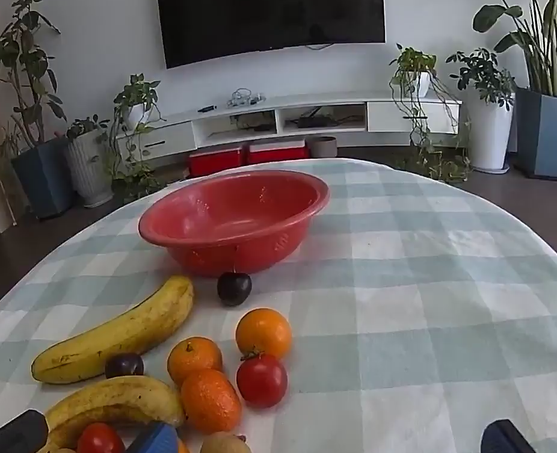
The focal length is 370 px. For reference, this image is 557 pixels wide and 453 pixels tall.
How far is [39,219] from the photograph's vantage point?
2.449 m

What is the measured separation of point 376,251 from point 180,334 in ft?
0.661

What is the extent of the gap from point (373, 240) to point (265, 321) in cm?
18.4

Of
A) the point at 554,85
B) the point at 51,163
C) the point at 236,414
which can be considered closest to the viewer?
the point at 236,414

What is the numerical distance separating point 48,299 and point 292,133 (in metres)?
1.865

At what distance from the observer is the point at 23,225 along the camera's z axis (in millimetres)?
2477

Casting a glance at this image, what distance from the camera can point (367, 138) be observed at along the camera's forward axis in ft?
7.714

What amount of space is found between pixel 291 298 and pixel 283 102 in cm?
196.9

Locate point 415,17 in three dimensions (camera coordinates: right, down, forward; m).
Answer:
(0.760, -1.351, 1.913)

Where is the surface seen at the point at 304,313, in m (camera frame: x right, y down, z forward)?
(0.020, 0.068, 0.285)

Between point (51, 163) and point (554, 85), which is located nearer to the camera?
point (554, 85)

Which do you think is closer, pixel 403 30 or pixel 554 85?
pixel 554 85

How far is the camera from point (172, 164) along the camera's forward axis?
2.405 m

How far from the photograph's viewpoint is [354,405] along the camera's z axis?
0.650 feet

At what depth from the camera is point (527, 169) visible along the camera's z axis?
1917 mm

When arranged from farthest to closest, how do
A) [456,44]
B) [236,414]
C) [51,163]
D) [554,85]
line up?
[51,163] → [456,44] → [554,85] → [236,414]

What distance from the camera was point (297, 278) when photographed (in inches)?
12.94

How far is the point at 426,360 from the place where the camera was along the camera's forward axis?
0.220m

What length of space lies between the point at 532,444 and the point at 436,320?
12.1 cm

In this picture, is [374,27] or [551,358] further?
[374,27]

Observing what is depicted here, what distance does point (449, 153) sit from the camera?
79.29 inches

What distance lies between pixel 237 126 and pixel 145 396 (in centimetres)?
230.7

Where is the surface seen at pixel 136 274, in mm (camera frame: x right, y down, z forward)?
(-158, 45, 387)
